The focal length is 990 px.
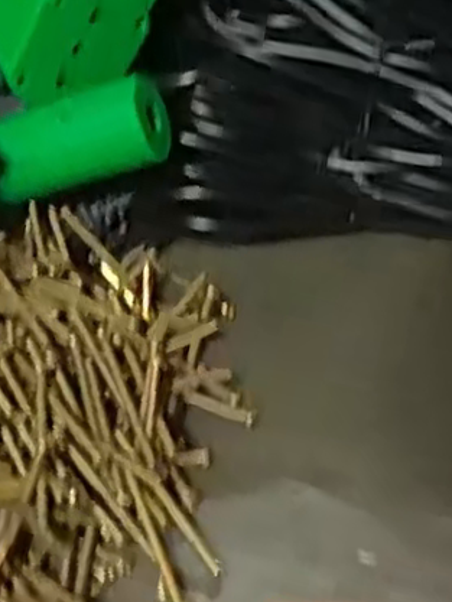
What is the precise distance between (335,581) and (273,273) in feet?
0.50

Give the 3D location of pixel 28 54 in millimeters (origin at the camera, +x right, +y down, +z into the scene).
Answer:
(-74, -92, 368)

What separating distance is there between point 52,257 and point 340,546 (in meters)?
0.16

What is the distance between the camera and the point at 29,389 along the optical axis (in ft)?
1.10

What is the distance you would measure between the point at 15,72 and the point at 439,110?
168 millimetres

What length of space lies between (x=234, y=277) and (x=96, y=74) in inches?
4.14

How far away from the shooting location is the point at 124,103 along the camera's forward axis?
1.176ft

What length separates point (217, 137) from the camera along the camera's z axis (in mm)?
400

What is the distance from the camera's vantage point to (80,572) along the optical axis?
1.031ft

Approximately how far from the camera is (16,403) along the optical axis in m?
0.33

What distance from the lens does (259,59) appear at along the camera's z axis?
40.4 cm

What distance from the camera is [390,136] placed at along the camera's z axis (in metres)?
0.41

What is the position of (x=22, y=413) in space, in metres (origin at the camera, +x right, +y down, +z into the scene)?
(-0.068, 0.038, 0.328)

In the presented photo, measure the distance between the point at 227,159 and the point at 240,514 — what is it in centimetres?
14.9

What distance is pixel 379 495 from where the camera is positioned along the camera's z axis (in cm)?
34.7

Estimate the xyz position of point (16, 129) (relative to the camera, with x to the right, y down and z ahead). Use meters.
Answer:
(-0.080, -0.066, 0.376)

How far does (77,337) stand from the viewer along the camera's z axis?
35.3 centimetres
